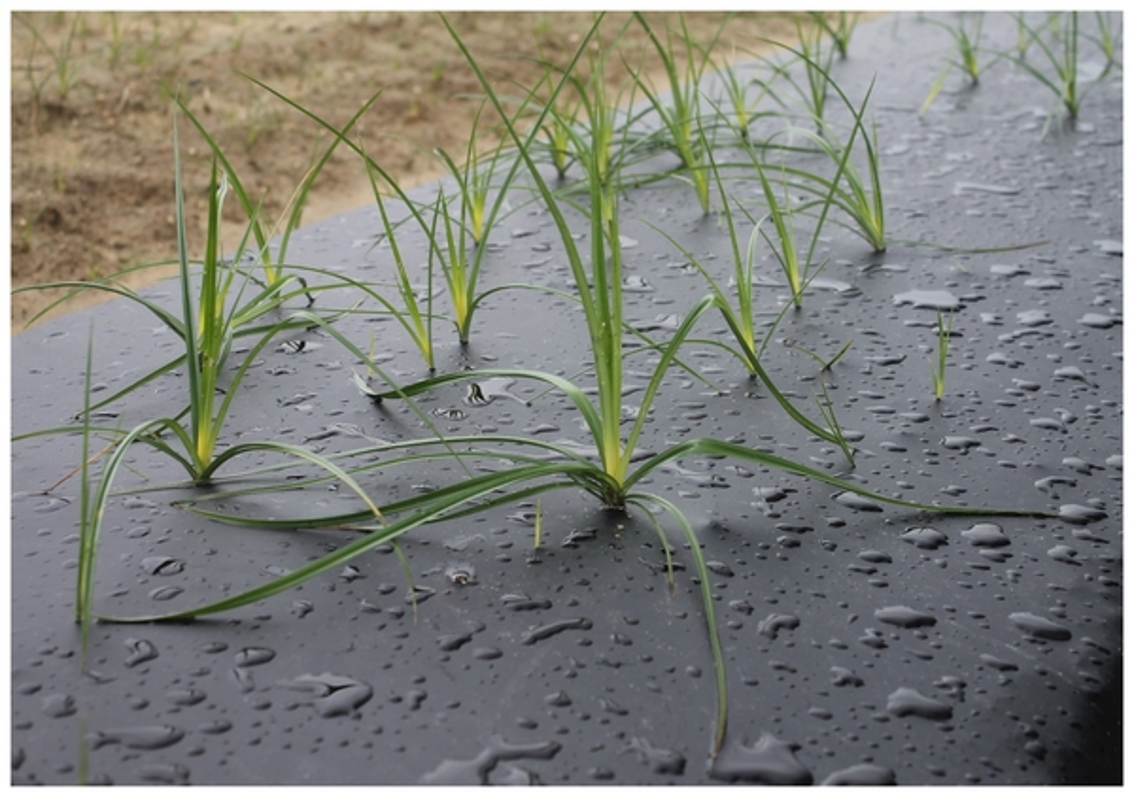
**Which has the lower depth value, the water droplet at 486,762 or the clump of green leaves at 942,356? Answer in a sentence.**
Between the water droplet at 486,762 and the clump of green leaves at 942,356, the one closer to the camera is the water droplet.

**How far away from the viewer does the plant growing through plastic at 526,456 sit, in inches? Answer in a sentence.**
The distance from the camera to the plant growing through plastic at 526,456 is 20.3 inches.

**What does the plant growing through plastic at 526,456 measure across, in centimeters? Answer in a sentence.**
The real-world width of the plant growing through plastic at 526,456 is close to 26.9 centimeters.

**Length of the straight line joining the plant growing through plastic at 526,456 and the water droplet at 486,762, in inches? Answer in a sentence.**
distance from the plant growing through plastic at 526,456 to the water droplet at 486,762 is roughly 4.5 inches

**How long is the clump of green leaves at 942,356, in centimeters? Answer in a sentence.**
The actual length of the clump of green leaves at 942,356 is close to 3.2 centimeters.

